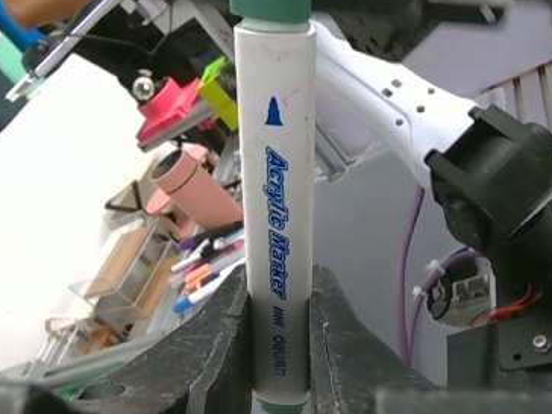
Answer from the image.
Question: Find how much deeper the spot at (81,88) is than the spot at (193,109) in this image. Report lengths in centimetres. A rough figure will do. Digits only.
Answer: 145

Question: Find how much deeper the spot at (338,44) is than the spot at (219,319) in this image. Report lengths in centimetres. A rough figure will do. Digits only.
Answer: 37

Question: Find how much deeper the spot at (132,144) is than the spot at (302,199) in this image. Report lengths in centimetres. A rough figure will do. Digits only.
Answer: 279

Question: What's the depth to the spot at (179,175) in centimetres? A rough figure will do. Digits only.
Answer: 83

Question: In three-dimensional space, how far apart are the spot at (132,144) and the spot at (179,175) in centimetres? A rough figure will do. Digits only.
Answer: 216

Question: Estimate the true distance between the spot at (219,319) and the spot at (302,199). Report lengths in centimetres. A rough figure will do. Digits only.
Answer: 3

